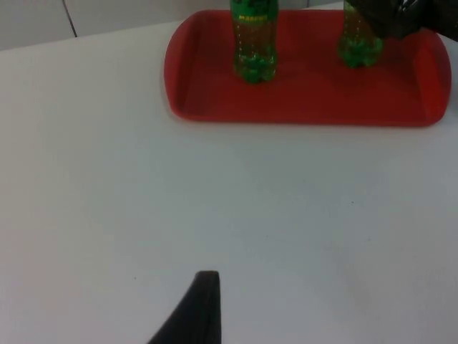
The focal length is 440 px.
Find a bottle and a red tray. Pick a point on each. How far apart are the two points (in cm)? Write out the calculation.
Bottle: pixel (255, 17), depth ≈ 53.7 cm
Red tray: pixel (403, 91), depth ≈ 59.6 cm
Difference across the image ≈ 21.7 cm
Depth difference = 59.6 - 53.7 = 5.9 cm
Distance = sqrt(difference across the image^2 + depth difference^2) = sqrt(21.7^2 + 5.9^2) = 22.5 cm
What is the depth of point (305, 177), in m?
0.513
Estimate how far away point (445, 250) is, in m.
0.447
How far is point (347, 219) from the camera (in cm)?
47.4
